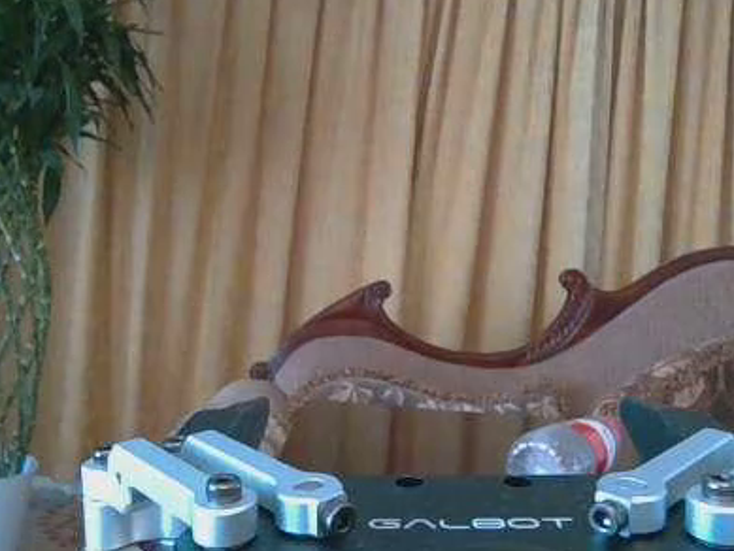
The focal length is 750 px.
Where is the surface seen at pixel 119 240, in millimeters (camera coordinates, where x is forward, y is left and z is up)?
(2663, 867, 125)

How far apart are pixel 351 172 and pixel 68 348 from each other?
3.802ft

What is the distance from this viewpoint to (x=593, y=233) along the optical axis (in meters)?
2.638

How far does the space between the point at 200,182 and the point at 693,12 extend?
75.18 inches

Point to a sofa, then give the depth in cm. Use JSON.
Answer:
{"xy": [595, 336], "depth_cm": 213.6}

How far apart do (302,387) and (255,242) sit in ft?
2.941

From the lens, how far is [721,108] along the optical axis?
2664mm

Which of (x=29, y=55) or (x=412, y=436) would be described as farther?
(x=29, y=55)

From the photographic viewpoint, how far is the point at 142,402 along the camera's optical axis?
2.653 m

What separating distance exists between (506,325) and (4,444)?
1.618m

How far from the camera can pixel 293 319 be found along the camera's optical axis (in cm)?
268.2

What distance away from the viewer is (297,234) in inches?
105.38

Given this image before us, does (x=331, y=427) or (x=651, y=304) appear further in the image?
(x=651, y=304)

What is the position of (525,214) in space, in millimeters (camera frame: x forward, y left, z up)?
(2640, -571, 221)

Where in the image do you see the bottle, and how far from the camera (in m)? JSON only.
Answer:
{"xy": [568, 448], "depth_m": 0.633}

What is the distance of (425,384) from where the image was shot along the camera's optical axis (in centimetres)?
201.6

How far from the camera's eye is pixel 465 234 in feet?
8.700

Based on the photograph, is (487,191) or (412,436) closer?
(412,436)

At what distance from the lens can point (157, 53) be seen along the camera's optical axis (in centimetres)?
261.6
